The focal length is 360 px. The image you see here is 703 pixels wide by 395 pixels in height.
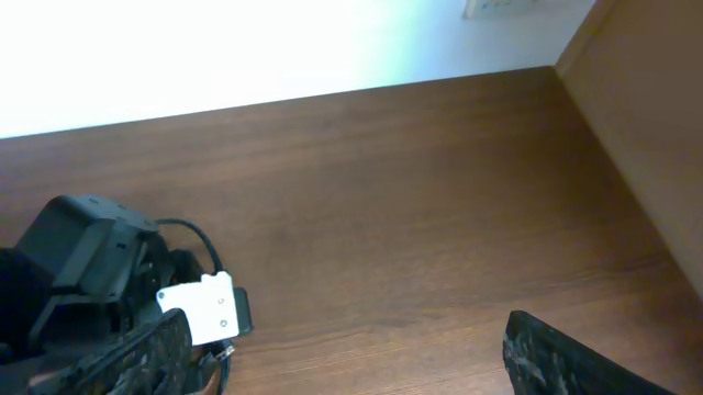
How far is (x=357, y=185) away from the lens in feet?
1.891

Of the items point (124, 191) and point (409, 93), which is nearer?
point (124, 191)

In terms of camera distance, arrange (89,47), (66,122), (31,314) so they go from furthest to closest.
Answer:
(66,122) > (89,47) > (31,314)

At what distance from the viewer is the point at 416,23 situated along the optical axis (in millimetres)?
566

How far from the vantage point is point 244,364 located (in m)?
0.449

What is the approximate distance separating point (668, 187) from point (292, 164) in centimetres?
58.4

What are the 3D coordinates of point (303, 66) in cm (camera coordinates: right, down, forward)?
(-7.4, -21.8, 59.6)

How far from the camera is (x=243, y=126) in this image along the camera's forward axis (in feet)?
2.051

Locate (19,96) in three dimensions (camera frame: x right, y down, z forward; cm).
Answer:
(-49.7, -15.2, 53.4)

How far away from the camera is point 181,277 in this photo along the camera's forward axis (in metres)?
0.345

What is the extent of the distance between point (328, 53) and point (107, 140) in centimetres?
40.5

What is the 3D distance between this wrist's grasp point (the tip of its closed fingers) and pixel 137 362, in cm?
4.8

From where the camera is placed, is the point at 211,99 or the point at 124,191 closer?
the point at 124,191

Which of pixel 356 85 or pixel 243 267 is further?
pixel 356 85

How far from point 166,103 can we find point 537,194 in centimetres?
63.9

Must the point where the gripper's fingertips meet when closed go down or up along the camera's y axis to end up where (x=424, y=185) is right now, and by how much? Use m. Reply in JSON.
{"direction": "up", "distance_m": 0.052}

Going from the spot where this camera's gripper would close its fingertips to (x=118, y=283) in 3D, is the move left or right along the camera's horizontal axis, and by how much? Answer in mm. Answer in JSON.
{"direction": "left", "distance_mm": 161}

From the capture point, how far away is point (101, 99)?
0.571 metres

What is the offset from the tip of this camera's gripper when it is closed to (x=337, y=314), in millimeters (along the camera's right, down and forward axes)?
(-14, 125, 386)

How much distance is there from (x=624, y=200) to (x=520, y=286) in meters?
0.252

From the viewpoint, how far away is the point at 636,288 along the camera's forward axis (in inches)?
20.09

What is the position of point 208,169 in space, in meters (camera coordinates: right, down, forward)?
(-0.229, -0.044, 0.583)

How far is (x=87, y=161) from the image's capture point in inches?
22.96

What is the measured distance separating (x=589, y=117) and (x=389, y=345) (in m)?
0.557

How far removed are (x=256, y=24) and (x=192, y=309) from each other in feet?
1.318

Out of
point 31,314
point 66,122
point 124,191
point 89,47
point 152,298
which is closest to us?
point 31,314

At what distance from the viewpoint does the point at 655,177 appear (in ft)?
1.822
